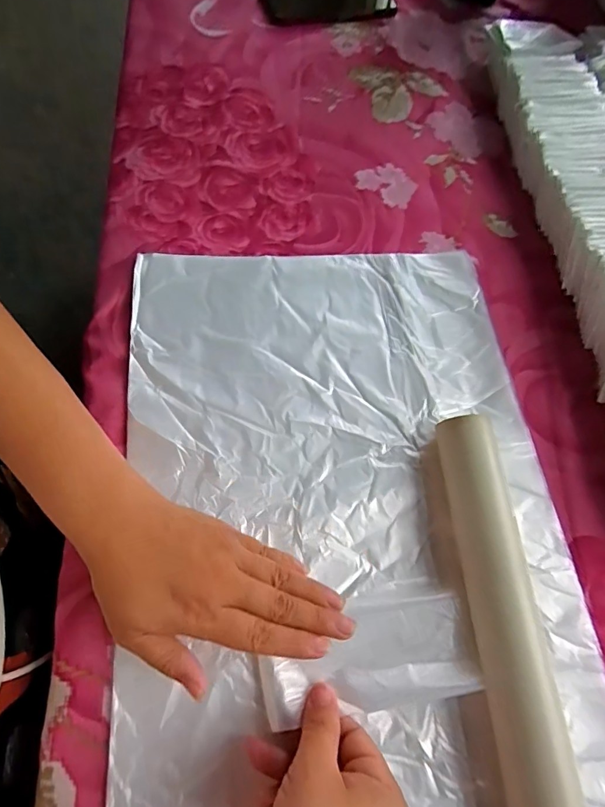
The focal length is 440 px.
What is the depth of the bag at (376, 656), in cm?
27.5
